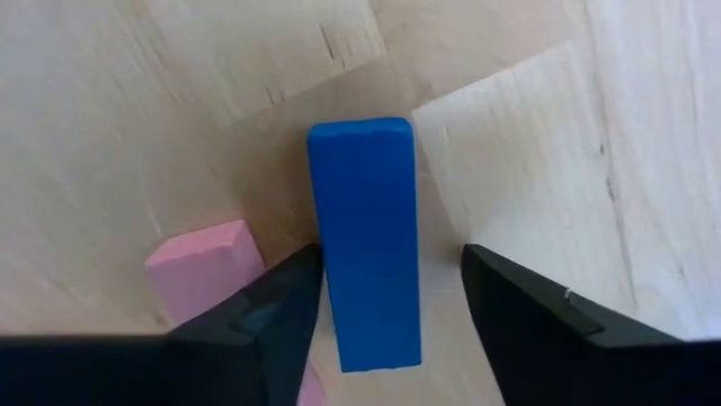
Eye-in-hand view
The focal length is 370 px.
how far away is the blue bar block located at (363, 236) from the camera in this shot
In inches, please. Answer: 3.4
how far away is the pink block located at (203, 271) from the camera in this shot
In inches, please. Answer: 3.6
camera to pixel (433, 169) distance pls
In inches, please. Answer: 3.6
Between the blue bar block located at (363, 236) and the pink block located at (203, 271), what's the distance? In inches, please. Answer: 1.6
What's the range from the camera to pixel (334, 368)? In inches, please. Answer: 4.5
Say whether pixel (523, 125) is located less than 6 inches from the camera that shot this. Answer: Yep
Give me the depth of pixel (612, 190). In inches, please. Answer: 3.8
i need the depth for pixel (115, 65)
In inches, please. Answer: 3.1
